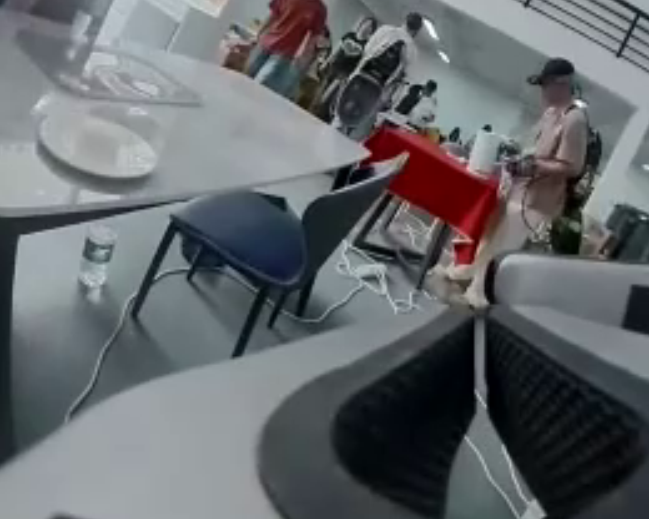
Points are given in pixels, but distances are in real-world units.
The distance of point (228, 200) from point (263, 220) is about 0.13 m.
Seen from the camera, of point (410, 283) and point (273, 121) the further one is point (410, 283).
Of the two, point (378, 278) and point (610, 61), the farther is point (610, 61).
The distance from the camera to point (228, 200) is 1.23 m.
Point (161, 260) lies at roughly 1.14 m from the camera.
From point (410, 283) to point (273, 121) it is 1.43 m.
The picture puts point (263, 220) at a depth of 1.21 m.
